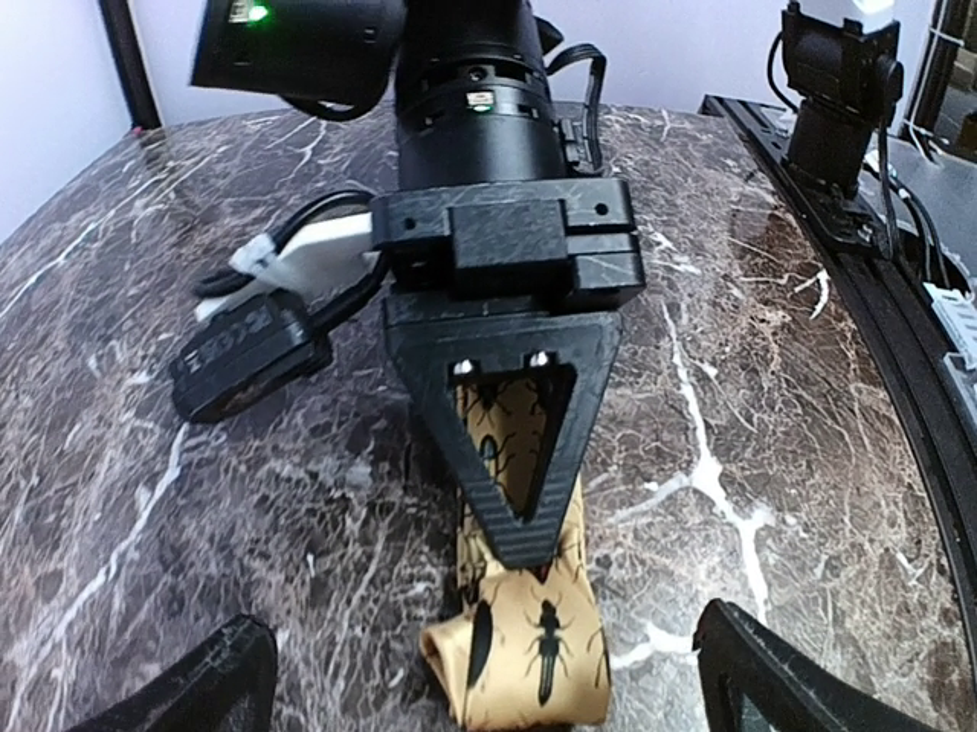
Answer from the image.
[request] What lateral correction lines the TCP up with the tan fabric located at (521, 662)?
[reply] Roughly 9 millimeters to the right for the tan fabric.
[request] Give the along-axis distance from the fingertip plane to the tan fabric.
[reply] Roughly 15 millimeters.
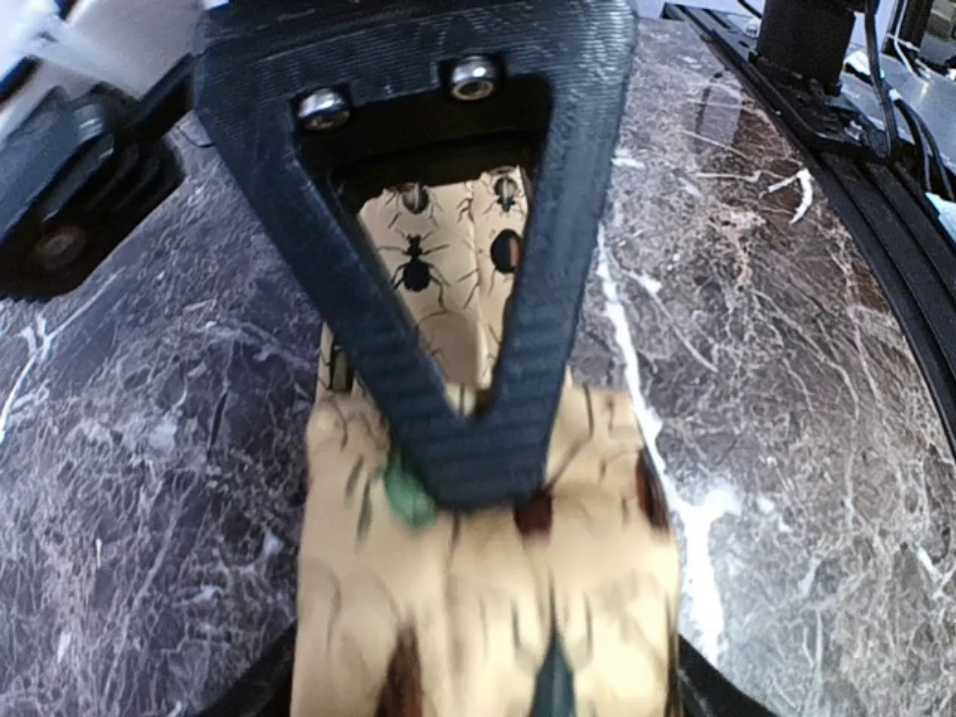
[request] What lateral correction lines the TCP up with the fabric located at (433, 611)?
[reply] Roughly 6 millimeters to the left for the fabric.
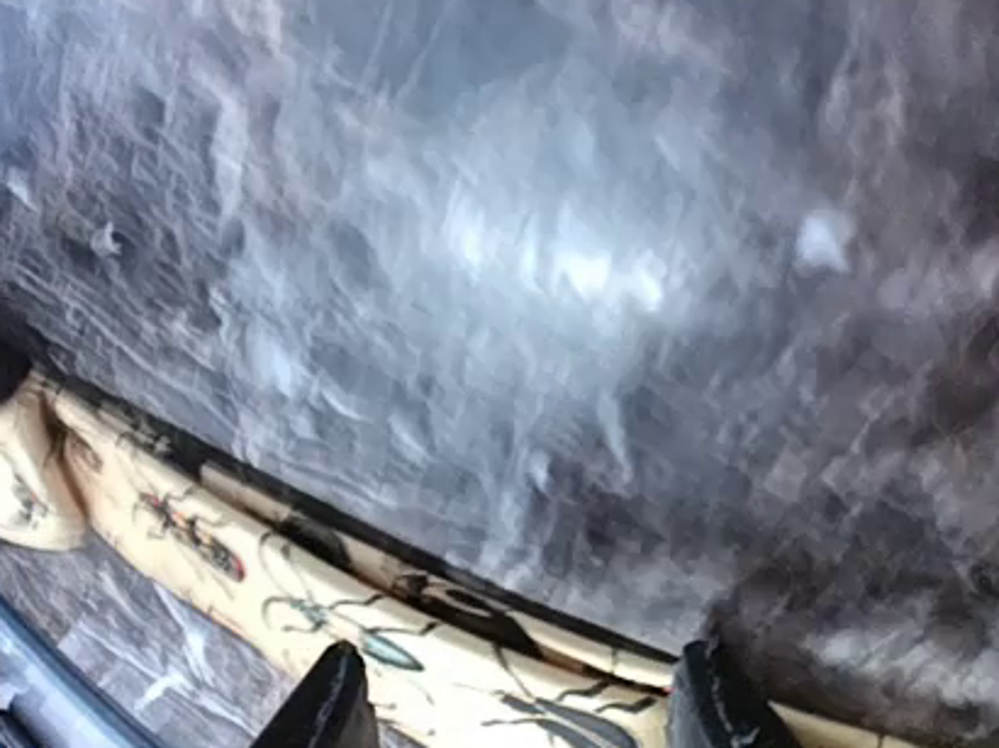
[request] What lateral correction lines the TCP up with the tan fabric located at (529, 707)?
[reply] Roughly 1 millimeter to the right for the tan fabric located at (529, 707).
